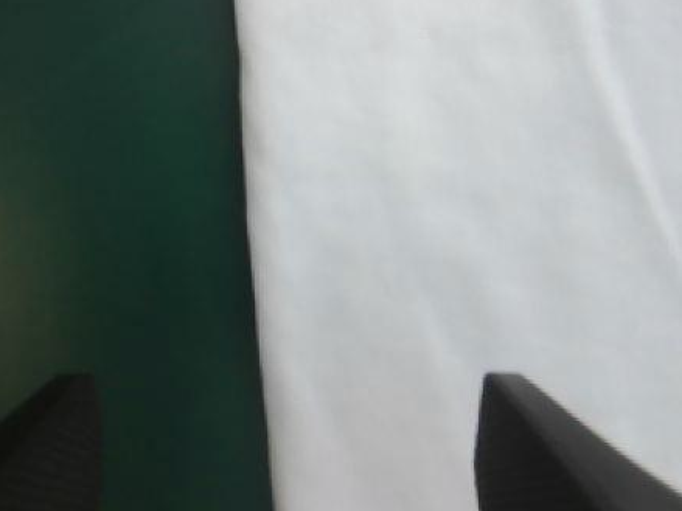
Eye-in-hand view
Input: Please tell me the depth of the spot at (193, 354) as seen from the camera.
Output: 177 millimetres
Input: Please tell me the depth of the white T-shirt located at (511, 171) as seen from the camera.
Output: 177 millimetres
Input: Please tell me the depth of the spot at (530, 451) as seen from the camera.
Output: 100 millimetres
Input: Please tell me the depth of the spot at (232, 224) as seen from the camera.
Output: 172 millimetres
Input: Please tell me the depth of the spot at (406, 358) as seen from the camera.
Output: 179 millimetres
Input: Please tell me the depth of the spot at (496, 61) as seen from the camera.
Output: 172 millimetres
